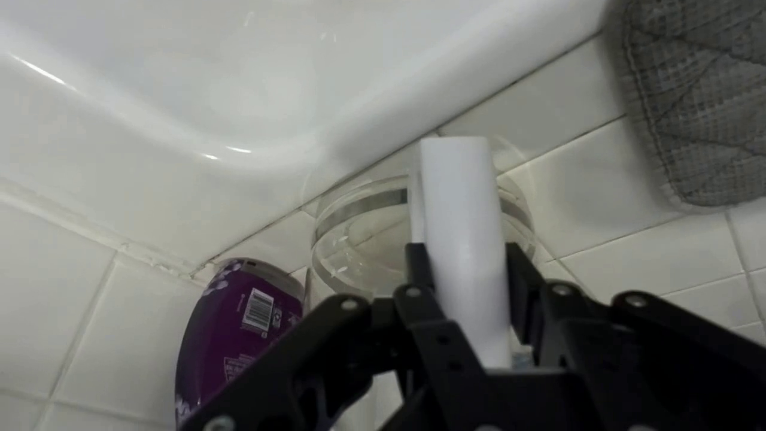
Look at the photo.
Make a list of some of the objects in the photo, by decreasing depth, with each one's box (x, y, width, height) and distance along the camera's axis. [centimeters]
1. purple bottle: [175, 259, 130, 168]; 33.0 cm
2. white sink: [0, 0, 605, 266]; 26.0 cm
3. gray quilted pot holder: [605, 0, 161, 211]; 19.9 cm

